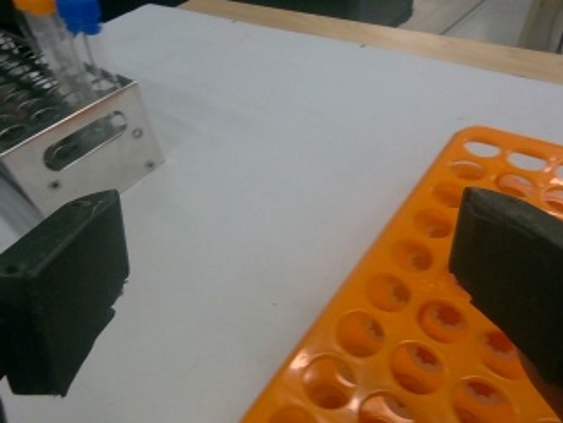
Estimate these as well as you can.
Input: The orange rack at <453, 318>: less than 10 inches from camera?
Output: yes
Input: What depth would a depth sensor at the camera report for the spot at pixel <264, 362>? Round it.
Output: 8 inches
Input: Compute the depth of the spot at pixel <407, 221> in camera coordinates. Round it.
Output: 7 inches
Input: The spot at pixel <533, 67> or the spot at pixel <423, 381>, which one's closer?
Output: the spot at pixel <423, 381>
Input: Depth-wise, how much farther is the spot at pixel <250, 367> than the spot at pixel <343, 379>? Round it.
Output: 2 inches
